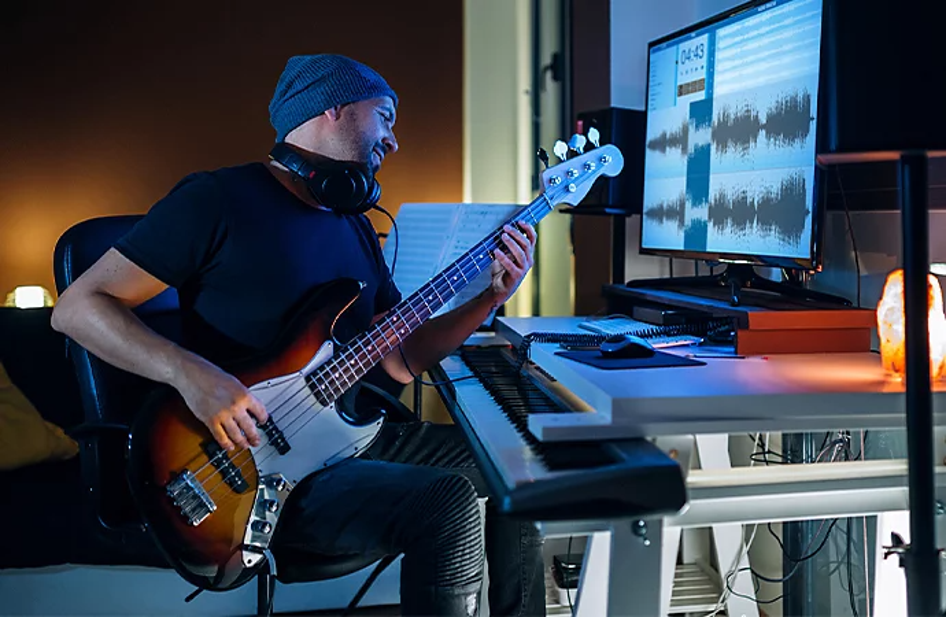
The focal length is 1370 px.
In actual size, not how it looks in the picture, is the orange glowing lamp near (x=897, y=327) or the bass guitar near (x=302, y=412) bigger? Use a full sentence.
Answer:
When the orange glowing lamp near (x=897, y=327) is compared to the bass guitar near (x=302, y=412), the one with the greater longest dimension is the bass guitar.
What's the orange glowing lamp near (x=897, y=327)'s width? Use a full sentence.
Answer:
The breadth of the orange glowing lamp near (x=897, y=327) is about 0.11 m.
